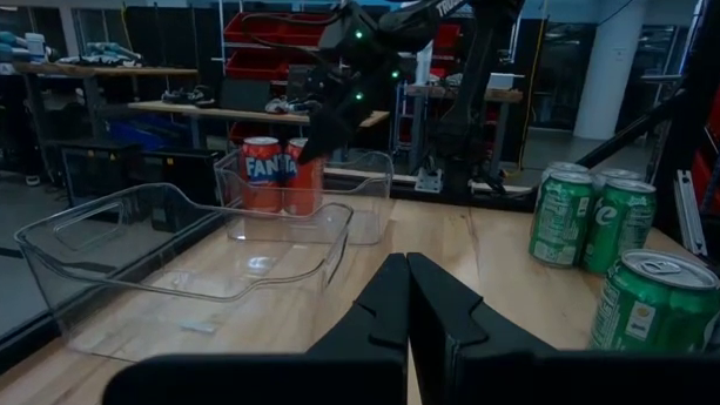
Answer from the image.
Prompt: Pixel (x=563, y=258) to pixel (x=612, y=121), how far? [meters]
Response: Approx. 5.0 metres.

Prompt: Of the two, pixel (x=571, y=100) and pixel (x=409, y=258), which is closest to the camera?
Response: Pixel (x=409, y=258).

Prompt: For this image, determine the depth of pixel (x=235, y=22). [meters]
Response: Approx. 3.6 metres.

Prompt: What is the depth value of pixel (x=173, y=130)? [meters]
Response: Approx. 3.3 metres.

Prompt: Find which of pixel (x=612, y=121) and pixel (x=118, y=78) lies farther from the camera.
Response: Pixel (x=612, y=121).

